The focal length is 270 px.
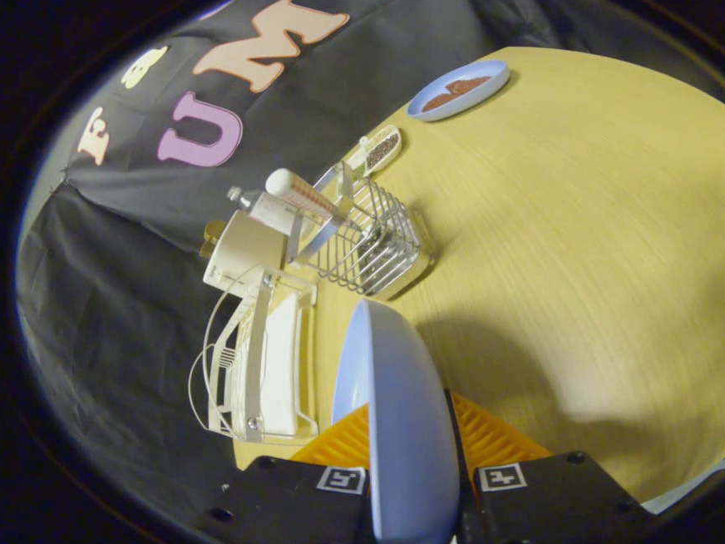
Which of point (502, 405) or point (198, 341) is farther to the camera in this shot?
point (198, 341)

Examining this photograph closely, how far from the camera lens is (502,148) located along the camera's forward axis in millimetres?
230

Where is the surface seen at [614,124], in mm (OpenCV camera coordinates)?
(218, -173, 131)

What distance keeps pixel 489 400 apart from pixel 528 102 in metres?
0.373

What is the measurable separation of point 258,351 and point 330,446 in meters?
0.199

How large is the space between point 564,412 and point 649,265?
11.2 cm

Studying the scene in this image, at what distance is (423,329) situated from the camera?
0.207m

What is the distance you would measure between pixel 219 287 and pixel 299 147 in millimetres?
531

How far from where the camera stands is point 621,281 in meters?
0.103

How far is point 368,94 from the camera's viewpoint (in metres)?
0.616

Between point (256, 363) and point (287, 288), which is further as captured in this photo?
point (287, 288)

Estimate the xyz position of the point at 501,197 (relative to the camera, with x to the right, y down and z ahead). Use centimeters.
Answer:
(11.5, -7.6, 20.4)

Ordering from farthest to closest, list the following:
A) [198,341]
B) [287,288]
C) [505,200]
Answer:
[198,341] → [287,288] → [505,200]

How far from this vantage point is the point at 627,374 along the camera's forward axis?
7.9 cm

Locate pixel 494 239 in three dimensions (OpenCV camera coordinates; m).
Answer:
(0.100, -0.031, 0.192)

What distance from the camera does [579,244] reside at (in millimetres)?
133

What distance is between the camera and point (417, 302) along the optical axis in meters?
0.225

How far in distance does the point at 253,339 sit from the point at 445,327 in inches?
7.64

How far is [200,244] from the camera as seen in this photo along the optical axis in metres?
1.001

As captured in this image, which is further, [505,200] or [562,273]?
[505,200]

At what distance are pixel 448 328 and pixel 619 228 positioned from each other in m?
0.149

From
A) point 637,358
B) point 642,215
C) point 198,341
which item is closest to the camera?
point 637,358

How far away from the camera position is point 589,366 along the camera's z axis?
0.100 m
